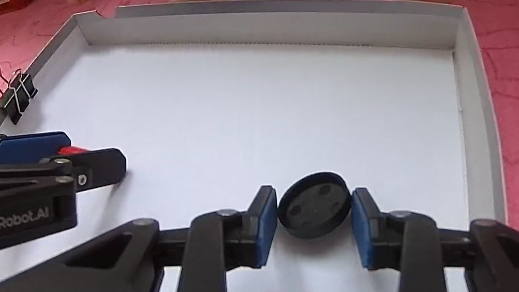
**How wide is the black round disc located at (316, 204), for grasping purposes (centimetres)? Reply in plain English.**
The width across the black round disc located at (316, 204) works out to 3.2 cm.

